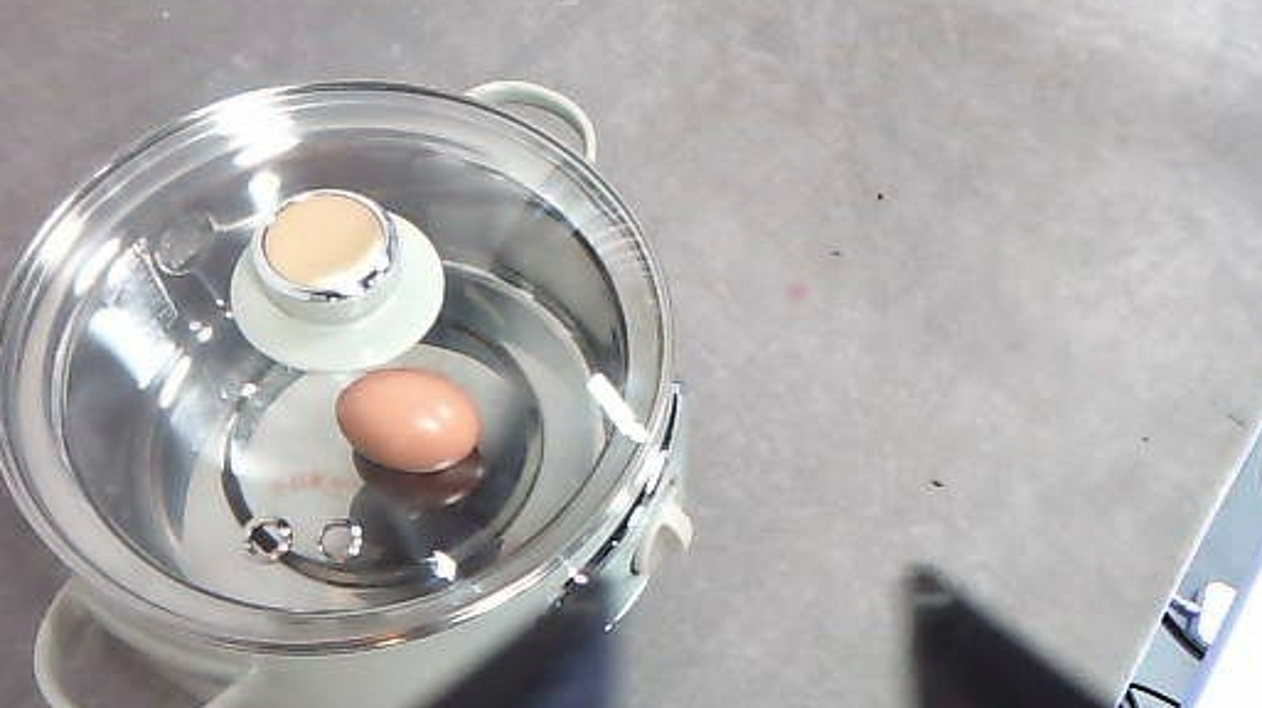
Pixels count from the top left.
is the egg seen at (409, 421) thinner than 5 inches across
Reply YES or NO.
YES

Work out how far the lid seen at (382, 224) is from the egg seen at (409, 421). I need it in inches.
That's roughly 5.0 inches.

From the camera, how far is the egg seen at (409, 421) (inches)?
19.0 inches.

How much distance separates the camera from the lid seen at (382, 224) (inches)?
15.0 inches.

